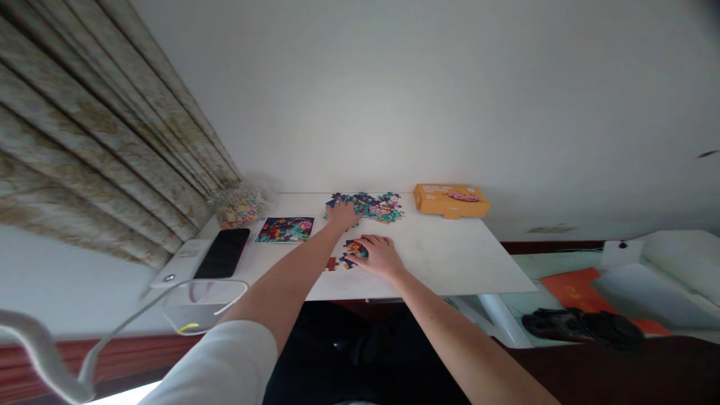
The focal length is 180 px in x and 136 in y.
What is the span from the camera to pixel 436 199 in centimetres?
60.0

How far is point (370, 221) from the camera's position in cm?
57.6

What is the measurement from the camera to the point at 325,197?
67.5cm

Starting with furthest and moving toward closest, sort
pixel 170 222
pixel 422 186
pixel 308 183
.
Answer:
pixel 308 183, pixel 422 186, pixel 170 222

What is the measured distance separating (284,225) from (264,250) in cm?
11.3

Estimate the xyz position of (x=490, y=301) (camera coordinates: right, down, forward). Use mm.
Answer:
(480, 470, 630)

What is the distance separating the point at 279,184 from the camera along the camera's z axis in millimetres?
758

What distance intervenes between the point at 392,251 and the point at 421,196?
292 millimetres

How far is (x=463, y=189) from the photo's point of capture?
64.1cm

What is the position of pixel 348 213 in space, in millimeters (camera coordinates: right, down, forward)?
(-25, 42, 521)

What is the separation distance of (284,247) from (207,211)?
31.1 cm

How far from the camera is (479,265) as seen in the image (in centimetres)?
46.1

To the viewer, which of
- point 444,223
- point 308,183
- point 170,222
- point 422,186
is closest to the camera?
point 170,222

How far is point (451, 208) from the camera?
1.963ft

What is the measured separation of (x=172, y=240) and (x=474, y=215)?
2.868ft

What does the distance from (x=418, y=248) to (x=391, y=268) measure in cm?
14.7

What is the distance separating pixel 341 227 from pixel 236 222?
320mm

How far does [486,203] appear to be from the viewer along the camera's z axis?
0.59 m

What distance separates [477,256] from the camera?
486 millimetres

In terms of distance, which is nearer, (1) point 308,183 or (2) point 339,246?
(2) point 339,246

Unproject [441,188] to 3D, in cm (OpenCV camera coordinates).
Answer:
(31.0, -7.2, 64.1)

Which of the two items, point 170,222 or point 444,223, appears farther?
point 444,223

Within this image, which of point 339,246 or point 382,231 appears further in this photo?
point 382,231
